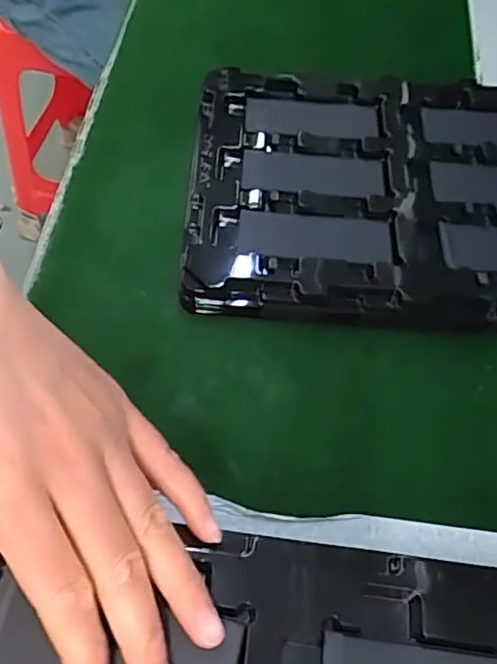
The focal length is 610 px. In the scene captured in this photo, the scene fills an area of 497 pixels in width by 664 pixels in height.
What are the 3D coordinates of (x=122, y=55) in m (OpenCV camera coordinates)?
(-0.102, -0.222, 0.507)

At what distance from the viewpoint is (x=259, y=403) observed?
1.121 feet

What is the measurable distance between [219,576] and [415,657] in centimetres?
8.1

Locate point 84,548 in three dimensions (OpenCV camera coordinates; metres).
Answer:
(-0.056, 0.074, 0.200)

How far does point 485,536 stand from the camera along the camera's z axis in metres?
0.312

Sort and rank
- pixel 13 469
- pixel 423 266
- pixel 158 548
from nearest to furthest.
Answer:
pixel 13 469 < pixel 158 548 < pixel 423 266

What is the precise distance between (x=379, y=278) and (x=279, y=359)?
3.16 inches

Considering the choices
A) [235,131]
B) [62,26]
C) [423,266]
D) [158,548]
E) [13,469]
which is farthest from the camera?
[62,26]

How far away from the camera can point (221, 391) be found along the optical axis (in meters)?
0.344

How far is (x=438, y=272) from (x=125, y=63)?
0.302 metres

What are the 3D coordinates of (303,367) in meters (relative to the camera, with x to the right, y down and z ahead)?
(0.031, 0.021, 0.353)

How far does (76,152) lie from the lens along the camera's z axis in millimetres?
449

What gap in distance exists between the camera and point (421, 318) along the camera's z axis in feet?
1.228

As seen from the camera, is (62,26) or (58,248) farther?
(62,26)

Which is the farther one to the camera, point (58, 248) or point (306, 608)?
point (58, 248)

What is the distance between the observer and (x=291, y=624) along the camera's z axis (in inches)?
9.04

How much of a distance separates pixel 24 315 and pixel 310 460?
16.8cm

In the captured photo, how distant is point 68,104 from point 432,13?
1.034m

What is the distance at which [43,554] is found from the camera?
0.627 feet

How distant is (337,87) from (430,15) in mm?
204

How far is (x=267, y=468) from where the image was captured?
0.325m

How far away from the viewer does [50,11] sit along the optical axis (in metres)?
0.868

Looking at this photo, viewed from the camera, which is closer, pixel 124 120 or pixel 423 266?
pixel 423 266
